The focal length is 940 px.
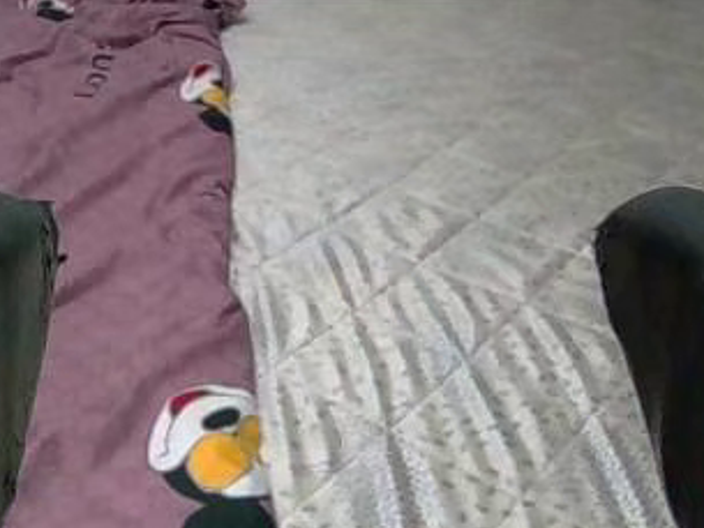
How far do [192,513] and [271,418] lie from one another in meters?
0.109

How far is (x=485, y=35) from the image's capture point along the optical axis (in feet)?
4.079

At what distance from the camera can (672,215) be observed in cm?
9.6

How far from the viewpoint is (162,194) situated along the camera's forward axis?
0.787 metres

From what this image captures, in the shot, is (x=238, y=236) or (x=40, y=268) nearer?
(x=40, y=268)

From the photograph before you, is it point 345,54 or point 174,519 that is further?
point 345,54

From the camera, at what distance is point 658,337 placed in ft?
0.315

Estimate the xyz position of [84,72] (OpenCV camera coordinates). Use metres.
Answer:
(-0.287, -0.205, 0.971)

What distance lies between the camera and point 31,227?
0.293 ft

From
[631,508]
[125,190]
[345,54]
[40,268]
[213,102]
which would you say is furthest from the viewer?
[345,54]

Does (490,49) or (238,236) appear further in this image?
(490,49)

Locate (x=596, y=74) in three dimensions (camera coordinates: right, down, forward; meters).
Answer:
(0.295, -0.233, 1.159)

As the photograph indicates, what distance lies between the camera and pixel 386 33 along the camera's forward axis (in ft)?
4.027

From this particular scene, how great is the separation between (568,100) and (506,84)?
0.244ft

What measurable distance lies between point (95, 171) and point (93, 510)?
0.374m

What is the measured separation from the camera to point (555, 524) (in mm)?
574

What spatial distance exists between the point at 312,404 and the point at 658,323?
0.551 m

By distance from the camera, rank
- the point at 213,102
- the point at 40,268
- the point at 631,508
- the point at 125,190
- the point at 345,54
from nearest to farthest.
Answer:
the point at 40,268 < the point at 631,508 < the point at 125,190 < the point at 213,102 < the point at 345,54

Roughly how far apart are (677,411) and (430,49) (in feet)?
3.727

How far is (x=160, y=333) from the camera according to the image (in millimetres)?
640

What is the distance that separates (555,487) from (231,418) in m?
0.199

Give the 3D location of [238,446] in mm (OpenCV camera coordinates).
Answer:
(-69, 107, 570)

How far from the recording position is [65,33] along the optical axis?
1.021 m
